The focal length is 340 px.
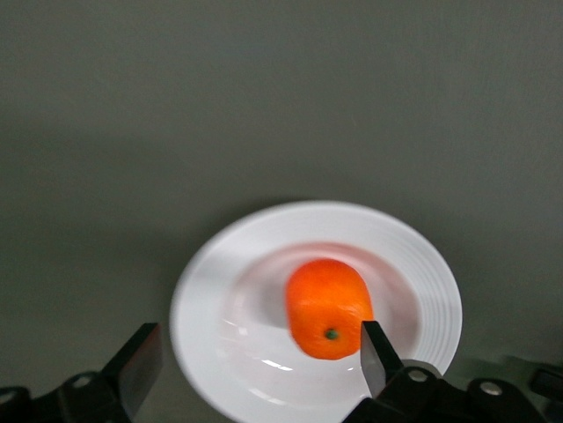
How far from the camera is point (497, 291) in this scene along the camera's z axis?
29.2 centimetres

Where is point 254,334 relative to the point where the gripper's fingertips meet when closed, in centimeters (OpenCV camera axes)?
(-1.5, 3.8, 12.3)

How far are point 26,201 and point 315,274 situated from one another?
0.230 m

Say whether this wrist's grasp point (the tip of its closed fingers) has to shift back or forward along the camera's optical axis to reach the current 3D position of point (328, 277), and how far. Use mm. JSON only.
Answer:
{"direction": "forward", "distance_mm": 78}

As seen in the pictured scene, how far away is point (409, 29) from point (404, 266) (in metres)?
0.162

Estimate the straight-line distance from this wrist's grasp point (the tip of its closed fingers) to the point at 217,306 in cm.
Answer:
11.0

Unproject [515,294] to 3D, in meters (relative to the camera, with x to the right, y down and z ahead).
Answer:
(0.202, 0.069, 0.294)

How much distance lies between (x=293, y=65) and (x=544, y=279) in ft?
0.897

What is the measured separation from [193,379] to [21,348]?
0.171 m

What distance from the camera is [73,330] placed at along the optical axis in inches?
12.04

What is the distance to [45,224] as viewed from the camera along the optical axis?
0.884 feet

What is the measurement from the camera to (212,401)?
11.27 inches

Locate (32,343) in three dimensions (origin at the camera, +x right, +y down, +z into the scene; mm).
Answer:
(-231, 117, 310)

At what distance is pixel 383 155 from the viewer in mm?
251

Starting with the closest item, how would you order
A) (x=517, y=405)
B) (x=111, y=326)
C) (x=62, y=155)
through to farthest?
(x=517, y=405) < (x=62, y=155) < (x=111, y=326)

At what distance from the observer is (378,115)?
0.790 feet

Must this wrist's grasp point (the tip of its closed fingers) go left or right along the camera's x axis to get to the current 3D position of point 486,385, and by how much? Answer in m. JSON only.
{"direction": "right", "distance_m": 0.069}

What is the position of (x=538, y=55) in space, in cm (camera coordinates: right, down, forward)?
(17.1, -10.7, 22.8)

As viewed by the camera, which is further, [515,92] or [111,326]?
[111,326]

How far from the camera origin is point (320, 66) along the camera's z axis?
23.0 centimetres

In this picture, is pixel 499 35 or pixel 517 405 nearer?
pixel 517 405

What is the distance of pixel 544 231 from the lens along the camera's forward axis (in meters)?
0.273

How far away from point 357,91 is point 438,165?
0.083m

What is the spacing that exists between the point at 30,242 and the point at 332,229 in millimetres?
243

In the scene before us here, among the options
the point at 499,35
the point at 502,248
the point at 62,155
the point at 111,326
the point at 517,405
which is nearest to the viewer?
the point at 517,405

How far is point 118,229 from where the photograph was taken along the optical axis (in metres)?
0.271

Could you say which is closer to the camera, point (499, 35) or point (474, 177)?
point (499, 35)
